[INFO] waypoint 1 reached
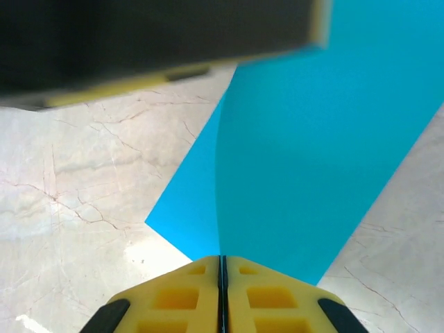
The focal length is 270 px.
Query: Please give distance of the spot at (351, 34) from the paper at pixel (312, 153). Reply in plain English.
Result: distance from the spot at (351, 34) to the paper at pixel (312, 153) is roughly 6.5cm
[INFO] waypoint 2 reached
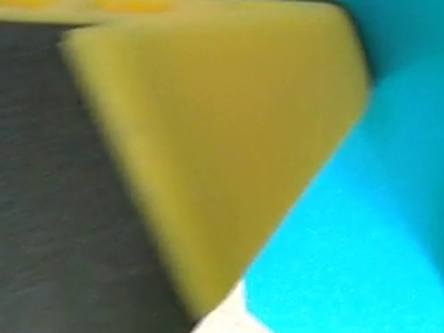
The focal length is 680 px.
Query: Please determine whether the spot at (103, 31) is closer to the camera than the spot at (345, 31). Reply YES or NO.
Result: YES.
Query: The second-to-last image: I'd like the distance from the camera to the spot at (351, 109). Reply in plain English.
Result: The spot at (351, 109) is at a depth of 14.1cm.
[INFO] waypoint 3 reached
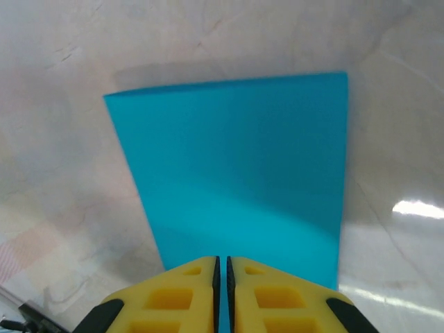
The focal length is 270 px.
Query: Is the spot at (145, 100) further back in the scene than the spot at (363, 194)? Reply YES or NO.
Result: YES.
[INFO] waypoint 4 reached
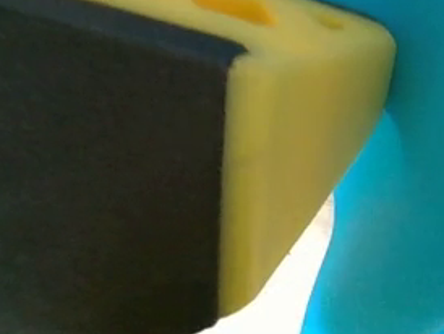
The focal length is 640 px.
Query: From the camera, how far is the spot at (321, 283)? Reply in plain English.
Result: The distance from the camera to the spot at (321, 283) comes out to 10.6cm.
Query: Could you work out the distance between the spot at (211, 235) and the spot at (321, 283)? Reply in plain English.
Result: From the spot at (211, 235) to the spot at (321, 283) it is 4.5cm.
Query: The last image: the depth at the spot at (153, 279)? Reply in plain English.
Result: The distance from the camera to the spot at (153, 279) is 6.9cm.
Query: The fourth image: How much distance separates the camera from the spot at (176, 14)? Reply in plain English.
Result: Seen from the camera, the spot at (176, 14) lies at a depth of 5.8cm.
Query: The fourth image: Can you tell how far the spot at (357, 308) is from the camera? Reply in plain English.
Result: As far as I can tell, the spot at (357, 308) is 9.7cm from the camera.
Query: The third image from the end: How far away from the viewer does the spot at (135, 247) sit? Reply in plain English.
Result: Looking through the camera, the spot at (135, 247) is about 7.6cm away.
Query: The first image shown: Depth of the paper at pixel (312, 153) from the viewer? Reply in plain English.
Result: From where the picture was taken, the paper at pixel (312, 153) is about 14.4cm away.
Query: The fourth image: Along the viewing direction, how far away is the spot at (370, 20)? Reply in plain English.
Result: Looking through the camera, the spot at (370, 20) is about 8.3cm away.
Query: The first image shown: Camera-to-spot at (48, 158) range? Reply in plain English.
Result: The distance between the lens and the spot at (48, 158) is 18.8cm.
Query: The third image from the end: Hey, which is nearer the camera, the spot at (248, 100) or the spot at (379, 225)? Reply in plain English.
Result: Between the spot at (248, 100) and the spot at (379, 225), the one that comes first in depth is the spot at (248, 100).
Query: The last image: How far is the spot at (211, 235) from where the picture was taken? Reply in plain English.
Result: Seen from the camera, the spot at (211, 235) lies at a depth of 6.7cm.
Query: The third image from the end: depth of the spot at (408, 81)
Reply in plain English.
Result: The camera is separated from the spot at (408, 81) by 9.1cm.
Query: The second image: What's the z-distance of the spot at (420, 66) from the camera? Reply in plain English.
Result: The picture puts the spot at (420, 66) at a depth of 8.8cm.
